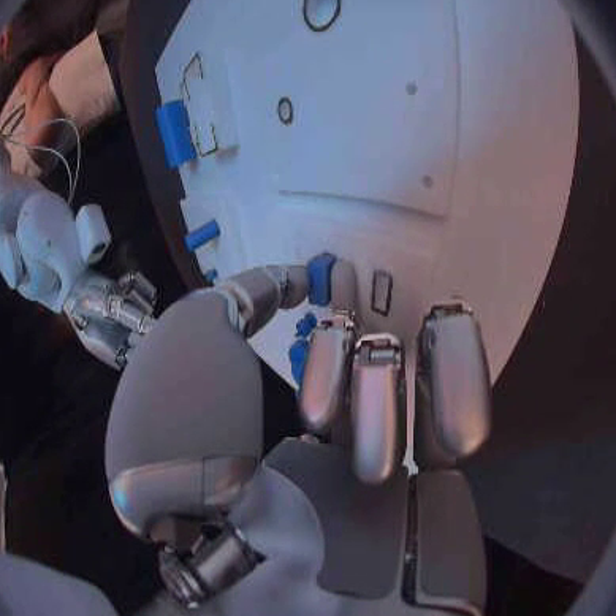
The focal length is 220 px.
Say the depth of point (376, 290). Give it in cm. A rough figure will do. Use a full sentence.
The picture puts point (376, 290) at a depth of 12 cm.
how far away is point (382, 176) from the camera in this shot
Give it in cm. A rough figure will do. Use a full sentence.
Point (382, 176) has a depth from the camera of 9 cm.
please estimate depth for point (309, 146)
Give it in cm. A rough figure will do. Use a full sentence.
Point (309, 146) has a depth from the camera of 11 cm.
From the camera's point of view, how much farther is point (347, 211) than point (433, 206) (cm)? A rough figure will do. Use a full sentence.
In this image, point (347, 211) is behind point (433, 206) by roughly 3 cm.
